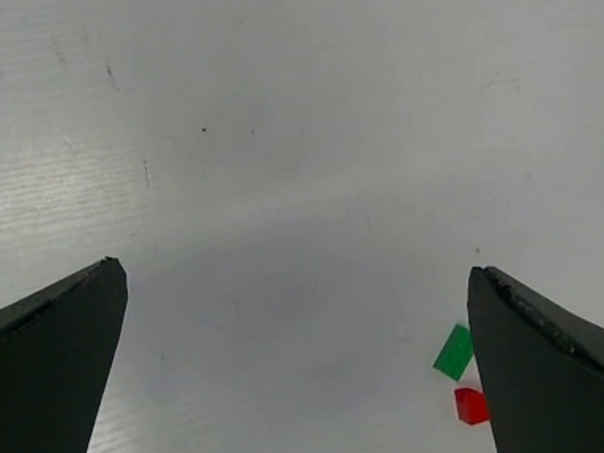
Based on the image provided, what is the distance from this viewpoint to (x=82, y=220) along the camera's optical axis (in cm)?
33.8

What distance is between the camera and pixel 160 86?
1.140ft

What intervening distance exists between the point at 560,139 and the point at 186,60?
0.25 metres

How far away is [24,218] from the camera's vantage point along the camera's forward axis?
0.33m

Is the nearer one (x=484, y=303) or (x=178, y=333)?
(x=484, y=303)

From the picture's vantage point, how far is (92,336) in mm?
133

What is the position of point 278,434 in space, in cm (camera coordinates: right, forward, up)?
(-1.4, 36.6, -12.1)

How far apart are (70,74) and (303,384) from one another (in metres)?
0.22

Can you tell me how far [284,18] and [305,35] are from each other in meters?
0.02

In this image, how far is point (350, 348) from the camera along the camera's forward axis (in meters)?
0.38

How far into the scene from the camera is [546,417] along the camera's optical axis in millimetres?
100

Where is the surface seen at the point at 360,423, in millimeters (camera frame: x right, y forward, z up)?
(36, 379, -120)

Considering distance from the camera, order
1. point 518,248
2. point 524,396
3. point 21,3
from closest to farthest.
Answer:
point 524,396
point 21,3
point 518,248

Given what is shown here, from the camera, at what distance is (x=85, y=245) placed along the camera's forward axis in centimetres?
33.8

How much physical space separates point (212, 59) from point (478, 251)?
8.12 inches

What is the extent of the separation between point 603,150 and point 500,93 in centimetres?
8.9

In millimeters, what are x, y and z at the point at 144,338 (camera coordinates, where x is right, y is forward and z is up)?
(-87, 346, -62)

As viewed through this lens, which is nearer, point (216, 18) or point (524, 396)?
point (524, 396)

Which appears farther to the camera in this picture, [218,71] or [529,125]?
[529,125]

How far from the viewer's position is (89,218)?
0.34m

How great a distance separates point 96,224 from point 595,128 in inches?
13.19

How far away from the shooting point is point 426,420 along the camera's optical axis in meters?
0.39

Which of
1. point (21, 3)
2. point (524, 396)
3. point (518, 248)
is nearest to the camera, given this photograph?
point (524, 396)
